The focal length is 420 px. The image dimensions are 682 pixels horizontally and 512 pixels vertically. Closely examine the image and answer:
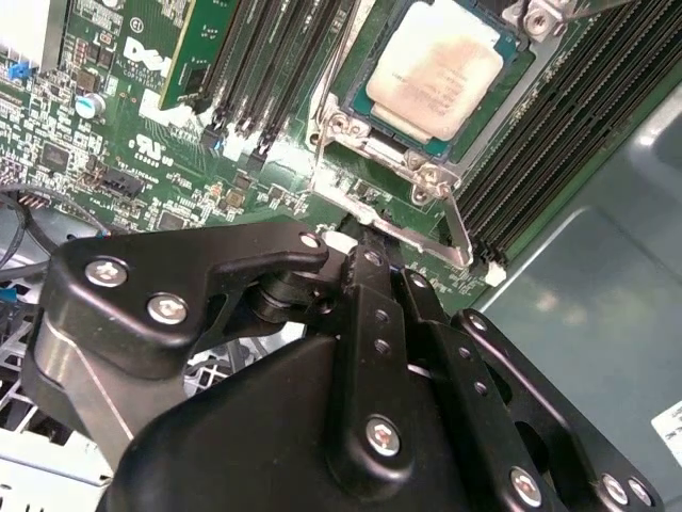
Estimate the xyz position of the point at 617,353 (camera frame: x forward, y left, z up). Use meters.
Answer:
(0.149, -0.099, -0.035)

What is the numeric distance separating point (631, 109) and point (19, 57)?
24.9cm

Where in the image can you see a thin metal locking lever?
(418, 240)

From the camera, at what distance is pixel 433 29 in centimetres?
15.6

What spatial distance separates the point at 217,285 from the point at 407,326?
0.050 m

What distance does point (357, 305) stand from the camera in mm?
92

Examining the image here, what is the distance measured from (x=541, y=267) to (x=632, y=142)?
66mm

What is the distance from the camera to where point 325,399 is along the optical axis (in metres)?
0.072

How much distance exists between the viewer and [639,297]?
5.91 inches

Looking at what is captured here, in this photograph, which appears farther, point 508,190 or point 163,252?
point 508,190

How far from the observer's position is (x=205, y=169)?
19.6cm

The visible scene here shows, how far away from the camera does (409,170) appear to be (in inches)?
7.42

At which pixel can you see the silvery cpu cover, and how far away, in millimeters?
[389,147], 183 millimeters

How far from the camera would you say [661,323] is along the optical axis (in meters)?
0.139

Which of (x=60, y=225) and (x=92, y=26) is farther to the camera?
(x=60, y=225)

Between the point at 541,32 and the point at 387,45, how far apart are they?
5.8 cm

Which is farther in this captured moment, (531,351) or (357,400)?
(531,351)

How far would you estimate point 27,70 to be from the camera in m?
0.170

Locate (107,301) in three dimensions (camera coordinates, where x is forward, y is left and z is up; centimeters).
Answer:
(6.4, 3.5, -0.7)
